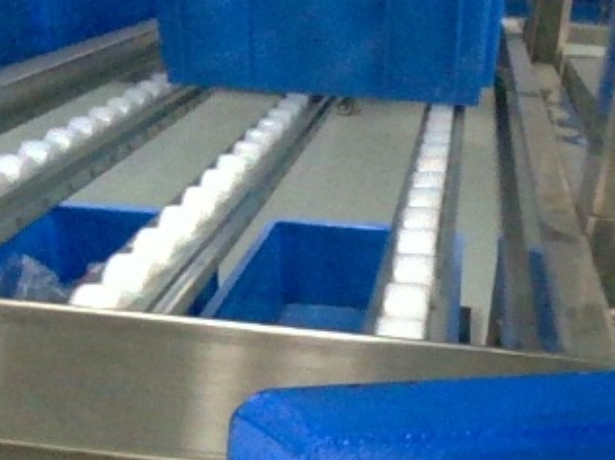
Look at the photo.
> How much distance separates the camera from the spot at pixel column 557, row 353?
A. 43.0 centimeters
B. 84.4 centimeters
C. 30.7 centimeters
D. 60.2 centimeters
C
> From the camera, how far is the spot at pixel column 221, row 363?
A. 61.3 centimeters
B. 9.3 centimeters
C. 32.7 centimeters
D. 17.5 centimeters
C
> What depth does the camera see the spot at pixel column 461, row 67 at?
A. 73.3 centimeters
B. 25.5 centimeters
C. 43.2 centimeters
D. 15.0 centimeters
A
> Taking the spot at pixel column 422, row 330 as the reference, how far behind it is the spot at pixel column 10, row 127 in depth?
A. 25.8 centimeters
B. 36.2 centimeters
B
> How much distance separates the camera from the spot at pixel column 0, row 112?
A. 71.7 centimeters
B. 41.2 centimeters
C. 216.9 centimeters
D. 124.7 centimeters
A
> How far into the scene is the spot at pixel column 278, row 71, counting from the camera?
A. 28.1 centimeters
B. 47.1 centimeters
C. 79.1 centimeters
C
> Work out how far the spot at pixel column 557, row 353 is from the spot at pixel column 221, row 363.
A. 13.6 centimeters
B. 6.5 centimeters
A
